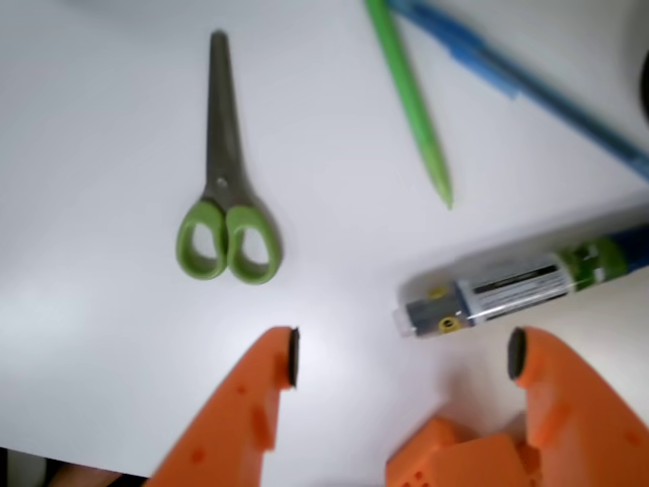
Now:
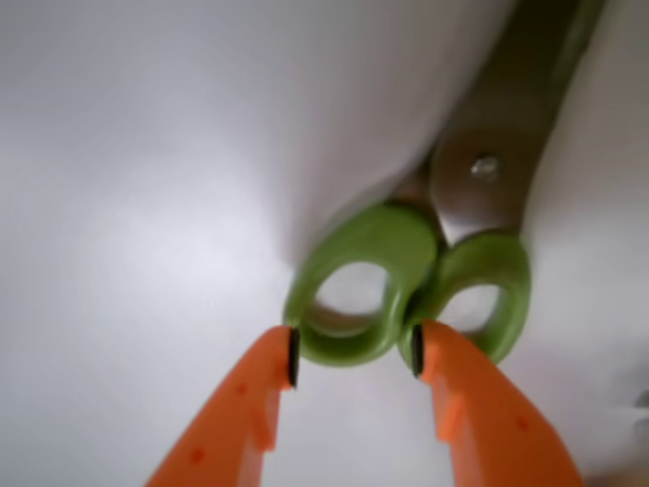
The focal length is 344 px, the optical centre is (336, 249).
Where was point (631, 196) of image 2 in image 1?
[288, 181]
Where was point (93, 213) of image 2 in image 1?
[108, 222]
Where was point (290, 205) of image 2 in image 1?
[169, 207]
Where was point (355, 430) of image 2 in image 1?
[241, 339]
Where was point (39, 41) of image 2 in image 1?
[90, 167]
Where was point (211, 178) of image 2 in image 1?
[142, 201]
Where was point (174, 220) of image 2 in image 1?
[134, 220]
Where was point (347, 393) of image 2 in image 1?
[226, 308]
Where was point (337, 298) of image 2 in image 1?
[199, 245]
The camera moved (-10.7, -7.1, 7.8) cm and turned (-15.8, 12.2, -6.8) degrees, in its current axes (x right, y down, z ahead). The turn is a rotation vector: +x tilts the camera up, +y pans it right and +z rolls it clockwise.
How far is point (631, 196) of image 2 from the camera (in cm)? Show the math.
Same point in image 1: (288, 181)
Lens distortion: small
Without the rotation = (288, 181) rotated by (15.8, -12.2, 6.8) degrees = (216, 55)
Disparity in x = 216 - 631 = -415 px
Pixels from centre = 216 - 336 = -120 px
Depth = (focal length * move right - pixels from centre * move ahead) / disparity = (344 * (-10.7) - (-120) * 7.8) / (-415) = (-3680.8 - (-936)) / (-415) = -2744.8 / (-415) = 6.6 cm
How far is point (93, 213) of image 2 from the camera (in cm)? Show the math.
Same point in image 1: (108, 222)
Lens distortion: small
Without the rotation = (108, 222) rotated by (15.8, -12.2, 6.8) degrees = (-32, 64)
Disparity in y = 64 - 213 = -149 px
Pixels from centre = 64 - 249 = -185 px
Depth = (focal length * move down - pixels from centre * move ahead) / disparity = (344 * (-7.1) - (-185) * 7.8) / (-149) = (-2442.4 - (-1443)) / (-149) = -999.4 / (-149) = 6.7 cm
